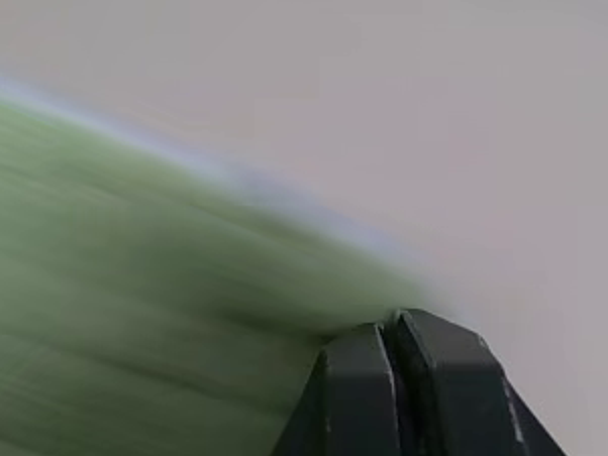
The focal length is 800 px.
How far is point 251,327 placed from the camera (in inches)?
3.64

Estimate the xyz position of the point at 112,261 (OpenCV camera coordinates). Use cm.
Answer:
(-2.3, 0.4, 9.4)

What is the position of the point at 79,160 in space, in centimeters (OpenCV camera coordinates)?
(-2.7, -0.8, 9.9)

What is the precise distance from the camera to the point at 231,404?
8.9 cm

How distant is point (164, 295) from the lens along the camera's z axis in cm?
9.4

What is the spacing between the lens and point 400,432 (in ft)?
0.229

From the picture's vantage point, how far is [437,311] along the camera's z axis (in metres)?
0.096

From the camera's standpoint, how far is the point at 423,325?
8.2 cm

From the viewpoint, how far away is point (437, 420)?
0.220 feet

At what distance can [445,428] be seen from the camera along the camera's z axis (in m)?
0.066

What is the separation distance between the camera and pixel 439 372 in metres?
0.073

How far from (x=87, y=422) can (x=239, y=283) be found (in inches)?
0.92

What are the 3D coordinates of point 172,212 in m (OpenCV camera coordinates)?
(-0.016, -0.002, 0.097)
